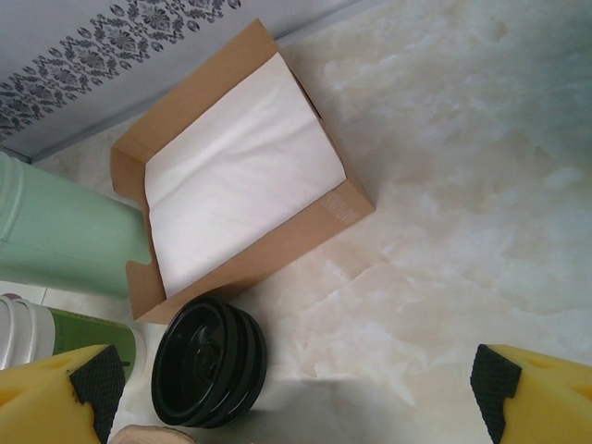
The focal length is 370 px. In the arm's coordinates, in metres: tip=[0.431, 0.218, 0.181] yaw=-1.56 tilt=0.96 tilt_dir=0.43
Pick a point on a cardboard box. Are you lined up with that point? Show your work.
Cardboard box: pixel (346, 203)
Going straight down, the gripper lands at: (431, 371)
Gap right in the picture ≈ -0.034 m
Gap up in the picture ≈ 0.109 m
Picture right, in the arm's axes = (cos(yaw), sin(yaw)) = (cos(-1.56), sin(-1.56)) = (0.011, -1.000)
Picture up, in the arm's axes = (-sin(yaw), cos(yaw)) = (1.000, 0.011)
Move = gap right × picture right + gap up × picture up = -0.034 × (0.011, -1.000) + 0.109 × (1.000, 0.011) = (0.109, 0.035) m
Goal = tip + move = (0.431, 0.218) + (0.109, 0.035) = (0.540, 0.253) m
Distance to move = √(0.109² + 0.035²) = 0.114 m
Lined up (within 0.02 m)? 0.114 ≥ 0.02, so no
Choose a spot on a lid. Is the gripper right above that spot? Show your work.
Lid: pixel (11, 168)
Going straight down, the gripper lands at: (431, 371)
Gap right in the picture ≈ -0.268 m
Gap up in the picture ≈ 0.151 m
Picture right, in the arm's axes = (cos(yaw), sin(yaw)) = (cos(-1.56), sin(-1.56)) = (0.011, -1.000)
Picture up, in the arm's axes = (-sin(yaw), cos(yaw)) = (1.000, 0.011)
Move = gap right × picture right + gap up × picture up = -0.268 × (0.011, -1.000) + 0.151 × (1.000, 0.011) = (0.148, 0.270) m
Goal = tip + move = (0.431, 0.218) + (0.148, 0.270) = (0.579, 0.488) m
Distance to move = √(0.148² + 0.270²) = 0.308 m
Lined up (within 0.02 m)? 0.308 ≥ 0.02, so no
